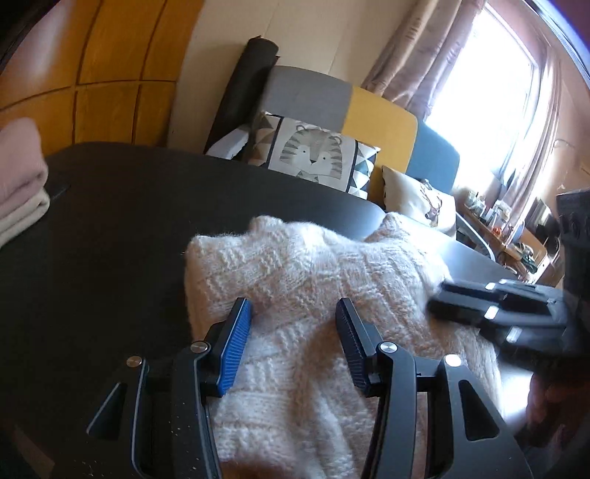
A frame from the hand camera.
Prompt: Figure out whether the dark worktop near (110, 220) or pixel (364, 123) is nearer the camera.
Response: The dark worktop near (110, 220)

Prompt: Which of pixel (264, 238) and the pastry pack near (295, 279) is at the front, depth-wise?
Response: No pastry pack in this image

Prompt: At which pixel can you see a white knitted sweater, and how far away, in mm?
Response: (313, 294), 132 millimetres

